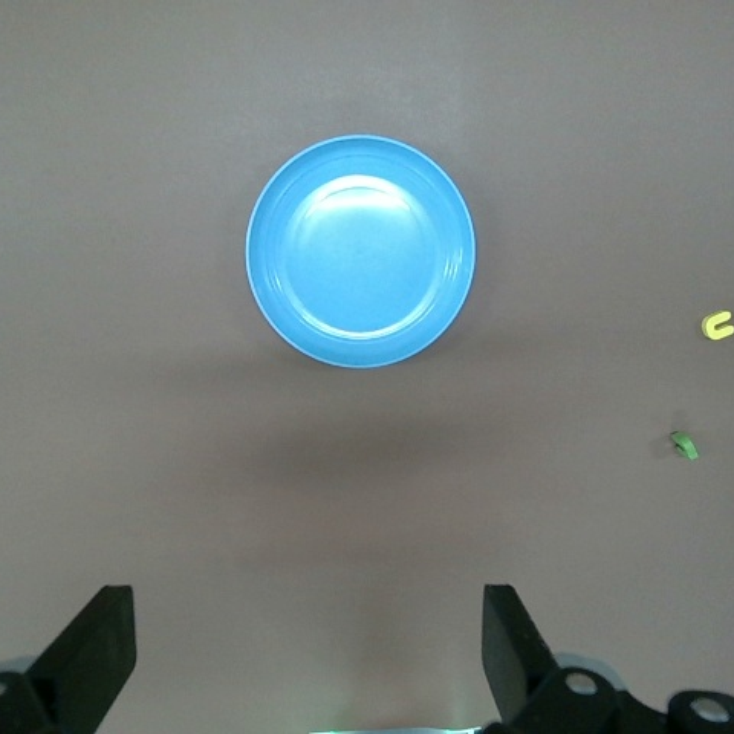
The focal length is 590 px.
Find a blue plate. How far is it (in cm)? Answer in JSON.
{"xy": [361, 236], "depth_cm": 52.4}
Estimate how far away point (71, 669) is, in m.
0.12
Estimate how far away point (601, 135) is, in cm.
50.8
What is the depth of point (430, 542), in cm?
60.1
